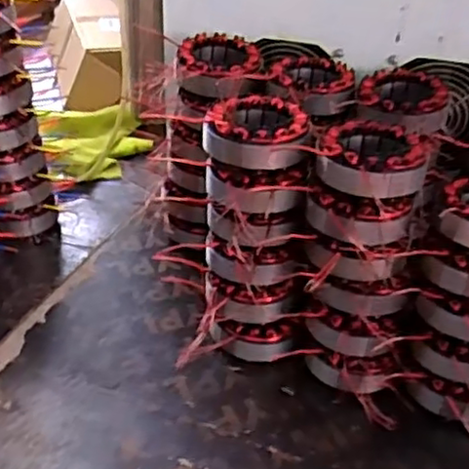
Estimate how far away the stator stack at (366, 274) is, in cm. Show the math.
Endpoints: (375, 123), (342, 391)
Real size ≈ 23.3 cm
Size in the image = √((375 − 342)² + (391 − 123)²) = 270 px
Focal length ≈ 670 px
Distance from the camera = focal length × real size / size in the image = 670 × 23.3 / 270 = 57.8 cm
